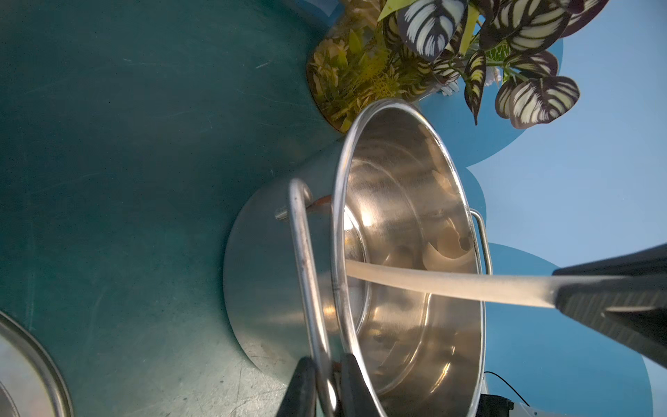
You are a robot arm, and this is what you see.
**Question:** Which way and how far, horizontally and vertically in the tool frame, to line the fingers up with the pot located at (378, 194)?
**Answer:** 2.5 inches to the right, then 1.0 inches down.

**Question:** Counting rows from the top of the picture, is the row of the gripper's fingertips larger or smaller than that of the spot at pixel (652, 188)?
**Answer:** Larger.

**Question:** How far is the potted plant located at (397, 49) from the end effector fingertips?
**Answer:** Approx. 12.7 inches.

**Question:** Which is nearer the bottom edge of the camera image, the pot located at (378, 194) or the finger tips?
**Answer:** The finger tips.

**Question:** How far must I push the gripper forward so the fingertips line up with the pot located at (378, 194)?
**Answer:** Approx. 8.9 inches.

